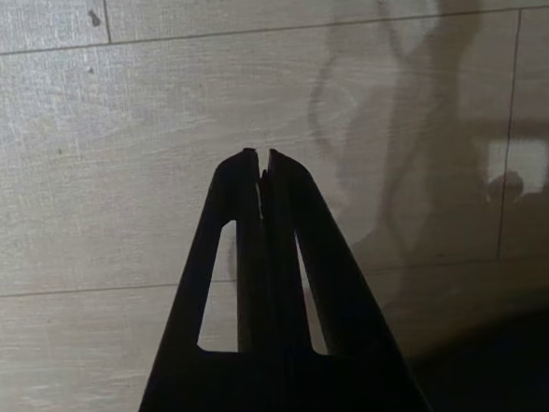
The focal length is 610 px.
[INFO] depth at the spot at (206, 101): 17.4 inches
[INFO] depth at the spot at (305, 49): 17.1 inches
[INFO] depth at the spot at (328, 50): 17.2 inches
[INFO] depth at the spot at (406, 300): 20.5 inches
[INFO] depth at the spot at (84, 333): 19.9 inches
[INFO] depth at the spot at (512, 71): 17.9 inches
